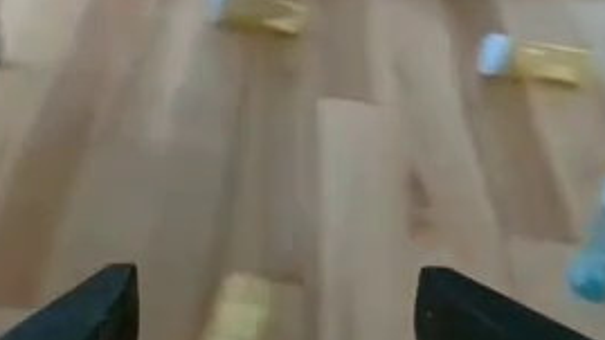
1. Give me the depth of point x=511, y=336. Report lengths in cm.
approximately 8.4 cm
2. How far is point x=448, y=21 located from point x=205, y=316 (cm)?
approximately 29.8 cm
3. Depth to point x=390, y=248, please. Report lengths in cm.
approximately 36.6 cm
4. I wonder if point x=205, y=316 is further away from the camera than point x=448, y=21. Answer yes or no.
no
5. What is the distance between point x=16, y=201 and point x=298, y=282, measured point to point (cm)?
approximately 14.8 cm
